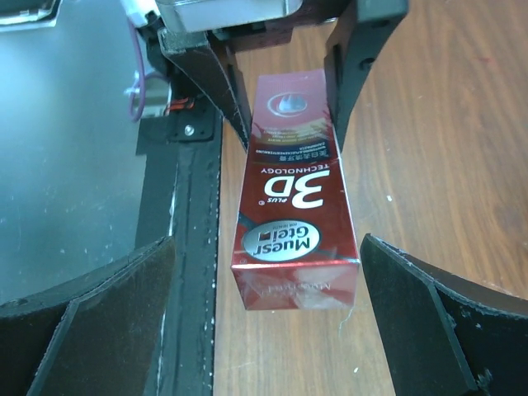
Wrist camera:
Teleop here, how wide is the red carton @ (295, 260) so I can set the jaws? Round it.
6cm
What's the z-distance of the red carton @ (295, 260) from the camera? Round it.
14cm
